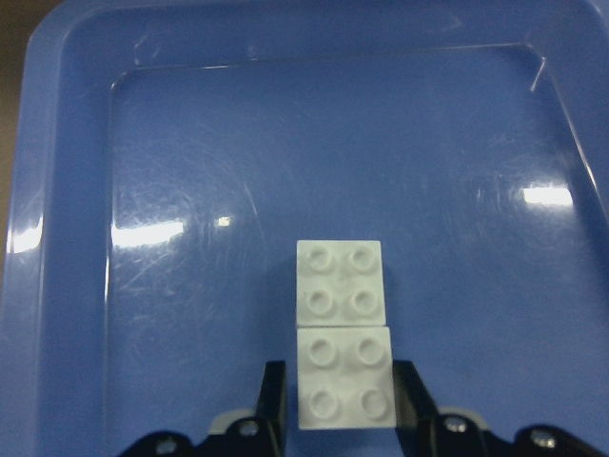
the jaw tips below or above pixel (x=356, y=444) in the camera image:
above
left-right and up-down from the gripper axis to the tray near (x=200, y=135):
left by 6.1 cm; up by 9.7 cm
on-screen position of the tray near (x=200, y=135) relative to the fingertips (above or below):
above
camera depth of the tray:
20.2 cm
